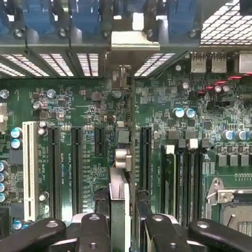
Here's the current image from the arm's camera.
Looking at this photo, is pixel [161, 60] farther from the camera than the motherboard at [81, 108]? no
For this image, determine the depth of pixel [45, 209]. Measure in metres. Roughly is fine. roughly 0.22 metres
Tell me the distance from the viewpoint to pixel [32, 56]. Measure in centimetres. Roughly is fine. roughly 13 centimetres
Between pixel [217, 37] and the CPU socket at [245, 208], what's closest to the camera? pixel [217, 37]
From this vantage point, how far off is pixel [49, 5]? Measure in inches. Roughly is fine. roughly 4 inches
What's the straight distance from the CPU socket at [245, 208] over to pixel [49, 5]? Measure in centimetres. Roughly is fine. roughly 24 centimetres
